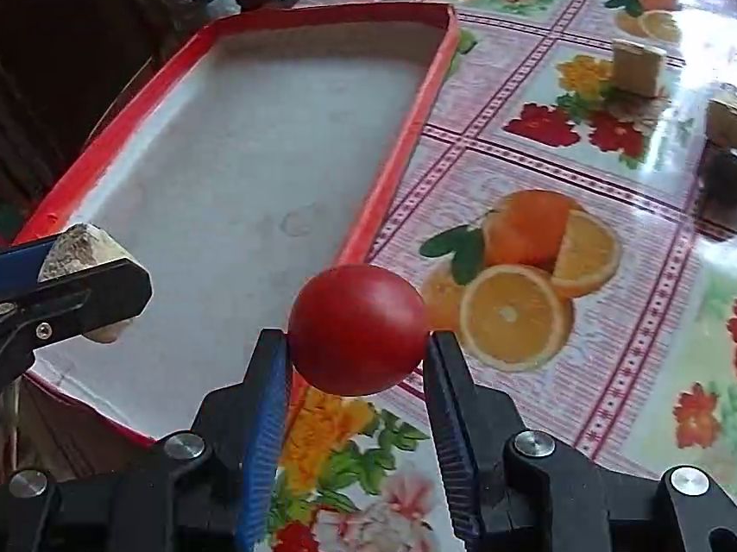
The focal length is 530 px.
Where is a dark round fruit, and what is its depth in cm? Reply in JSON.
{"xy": [730, 177], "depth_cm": 19.1}
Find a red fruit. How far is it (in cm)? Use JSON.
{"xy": [356, 324], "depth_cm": 11.1}
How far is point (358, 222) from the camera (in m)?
0.21
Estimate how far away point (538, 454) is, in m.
0.07
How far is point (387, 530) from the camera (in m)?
0.15
